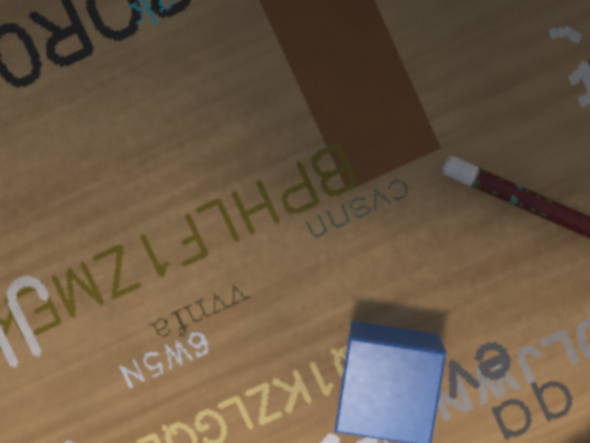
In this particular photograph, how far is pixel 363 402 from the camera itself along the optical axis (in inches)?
10.21

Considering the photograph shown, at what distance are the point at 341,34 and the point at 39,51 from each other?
4.48 inches

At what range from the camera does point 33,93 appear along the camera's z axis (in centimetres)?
30.0

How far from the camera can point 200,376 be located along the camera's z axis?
29.9cm

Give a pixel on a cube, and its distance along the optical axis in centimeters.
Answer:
[391, 383], 25.8 centimeters

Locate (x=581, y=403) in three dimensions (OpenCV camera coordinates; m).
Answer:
(0.110, 0.070, 0.285)

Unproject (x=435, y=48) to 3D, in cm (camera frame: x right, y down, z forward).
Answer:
(5.2, -6.4, 28.5)

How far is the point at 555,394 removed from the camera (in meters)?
0.29

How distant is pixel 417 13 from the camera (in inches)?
11.21

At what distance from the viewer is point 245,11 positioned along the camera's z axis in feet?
0.95

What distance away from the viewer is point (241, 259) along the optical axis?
0.29m

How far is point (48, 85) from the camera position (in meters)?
0.30
